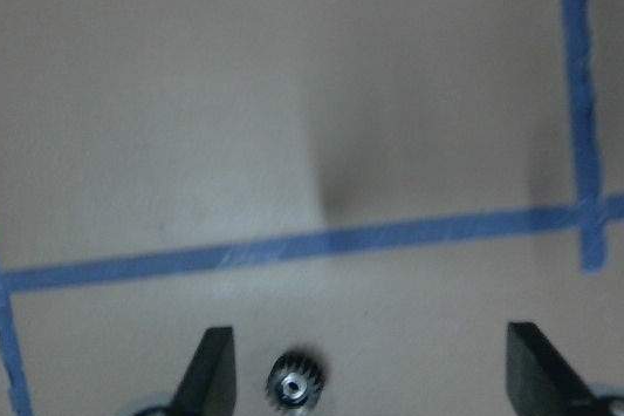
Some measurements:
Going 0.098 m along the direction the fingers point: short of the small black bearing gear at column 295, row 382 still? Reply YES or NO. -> NO
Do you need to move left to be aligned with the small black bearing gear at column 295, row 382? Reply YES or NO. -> YES
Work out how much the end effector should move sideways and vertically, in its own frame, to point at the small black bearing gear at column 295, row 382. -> left by 0.025 m, then down by 0.042 m
